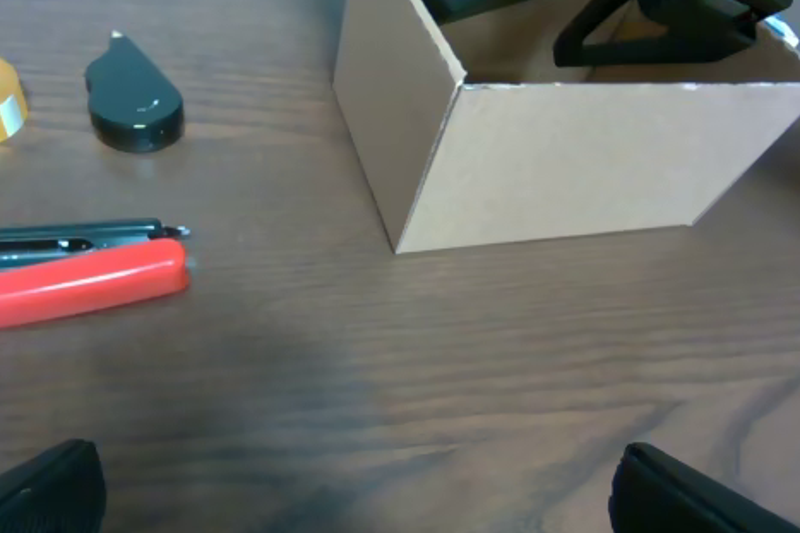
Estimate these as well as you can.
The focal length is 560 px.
Input: Which way is the stapler located at x=41, y=280, left or right of the gripper jaws?
Output: left
Input: how much further forward from the gripper tips to the stapler located at x=41, y=280
Measure in millimeters.
Output: approximately 116 mm
